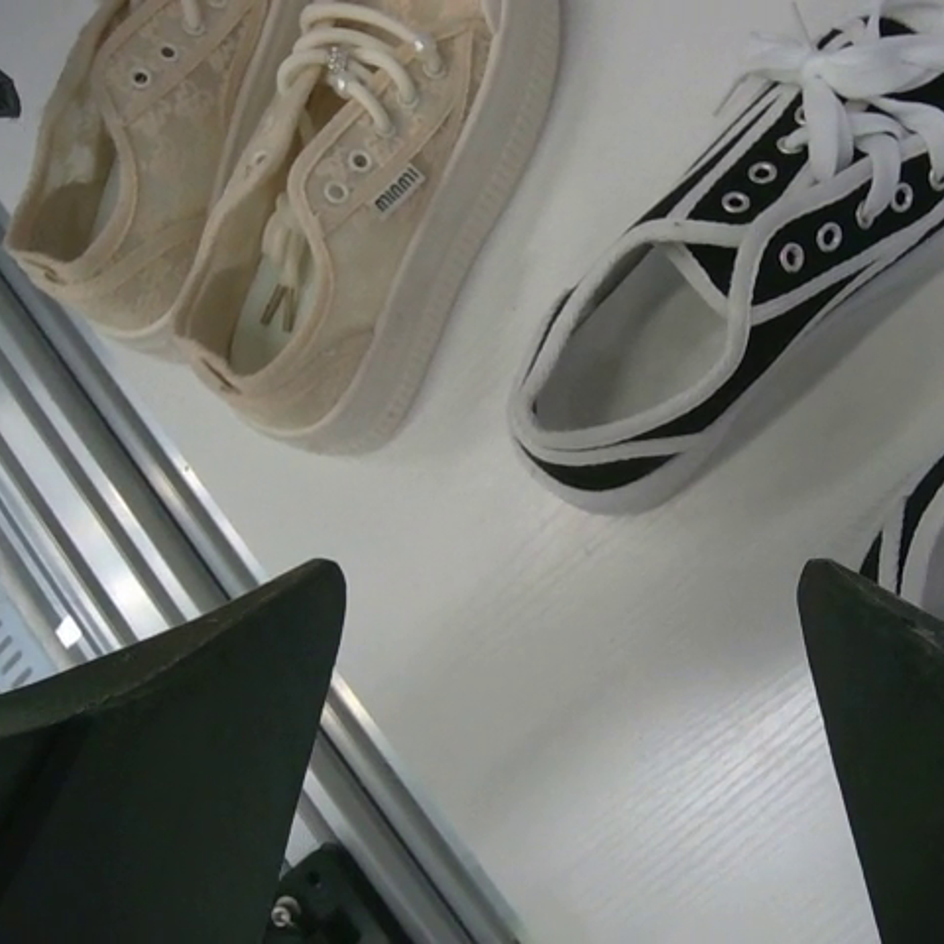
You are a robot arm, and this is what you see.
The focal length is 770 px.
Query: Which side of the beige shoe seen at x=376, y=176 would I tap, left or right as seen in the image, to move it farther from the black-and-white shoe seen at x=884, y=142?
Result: Right
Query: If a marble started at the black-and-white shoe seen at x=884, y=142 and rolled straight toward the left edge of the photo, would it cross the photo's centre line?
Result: Yes
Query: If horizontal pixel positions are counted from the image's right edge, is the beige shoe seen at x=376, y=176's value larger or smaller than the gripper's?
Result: Larger
